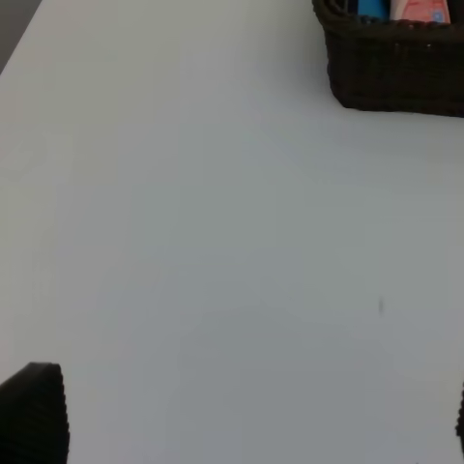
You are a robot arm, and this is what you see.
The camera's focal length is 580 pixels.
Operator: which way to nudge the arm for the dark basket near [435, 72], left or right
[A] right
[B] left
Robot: [A] right
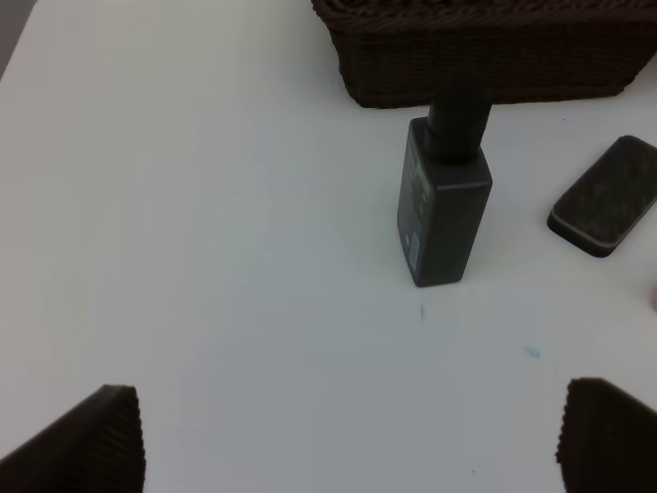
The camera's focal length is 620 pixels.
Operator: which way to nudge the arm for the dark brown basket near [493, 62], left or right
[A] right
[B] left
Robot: [A] right
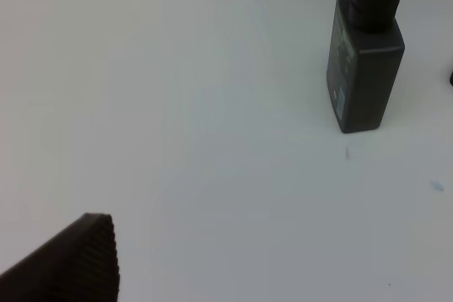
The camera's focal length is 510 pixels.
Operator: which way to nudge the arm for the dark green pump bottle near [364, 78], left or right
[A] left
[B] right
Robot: [B] right
